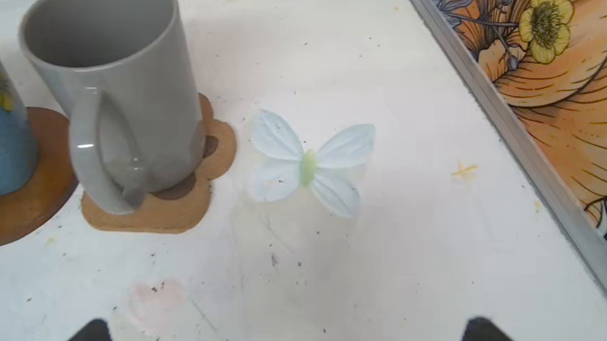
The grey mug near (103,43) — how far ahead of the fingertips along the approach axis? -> 17.5 centimeters
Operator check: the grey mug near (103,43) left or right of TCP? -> left
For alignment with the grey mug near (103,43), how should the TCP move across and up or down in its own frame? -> 11.8 centimeters to the left, 3.1 centimeters up
